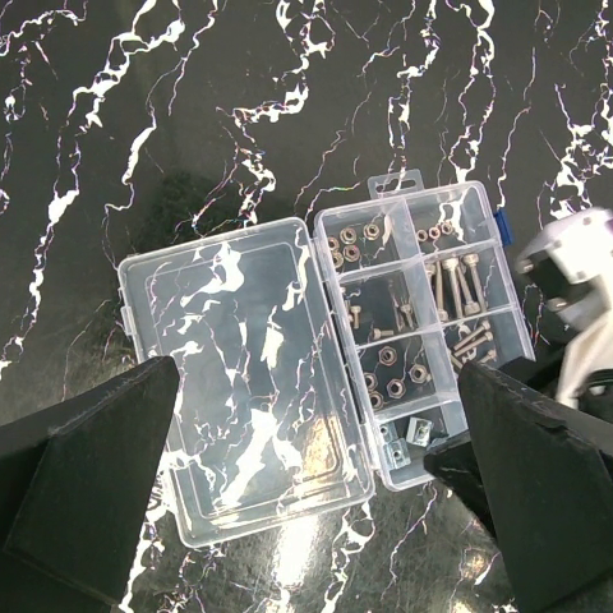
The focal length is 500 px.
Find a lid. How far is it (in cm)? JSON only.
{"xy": [264, 439], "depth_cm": 35.7}
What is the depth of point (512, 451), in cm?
11.2
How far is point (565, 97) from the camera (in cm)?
44.5
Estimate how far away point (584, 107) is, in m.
0.45
